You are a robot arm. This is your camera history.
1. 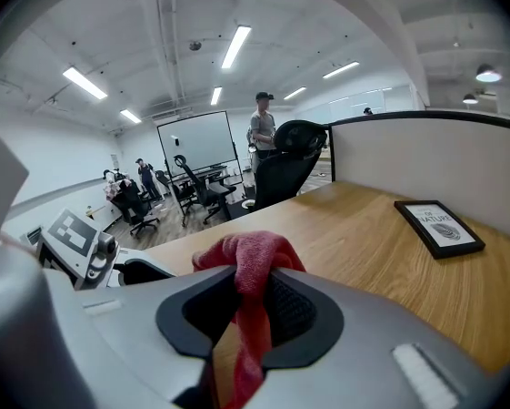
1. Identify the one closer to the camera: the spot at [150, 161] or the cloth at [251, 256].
The cloth at [251, 256].
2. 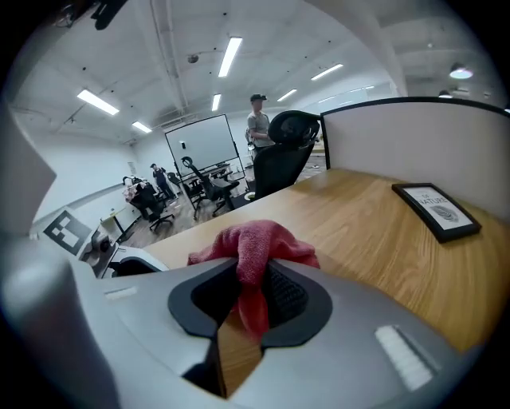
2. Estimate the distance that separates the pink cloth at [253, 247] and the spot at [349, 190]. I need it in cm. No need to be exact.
Approximately 33 cm.
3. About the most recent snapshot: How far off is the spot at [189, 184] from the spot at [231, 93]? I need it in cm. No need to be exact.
Approximately 429 cm.
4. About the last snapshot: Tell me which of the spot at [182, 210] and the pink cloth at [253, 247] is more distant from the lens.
The spot at [182, 210].
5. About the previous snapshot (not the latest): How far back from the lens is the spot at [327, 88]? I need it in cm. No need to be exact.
Approximately 407 cm.
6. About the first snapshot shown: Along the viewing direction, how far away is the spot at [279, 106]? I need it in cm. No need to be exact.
Approximately 525 cm.
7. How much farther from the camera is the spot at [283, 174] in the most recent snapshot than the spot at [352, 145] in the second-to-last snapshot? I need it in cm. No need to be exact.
30 cm.
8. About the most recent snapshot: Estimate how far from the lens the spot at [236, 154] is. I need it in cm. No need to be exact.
Approximately 236 cm.
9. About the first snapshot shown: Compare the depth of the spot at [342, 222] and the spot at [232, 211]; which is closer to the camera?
The spot at [342, 222].
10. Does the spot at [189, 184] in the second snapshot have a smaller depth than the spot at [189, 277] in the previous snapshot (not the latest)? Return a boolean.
False
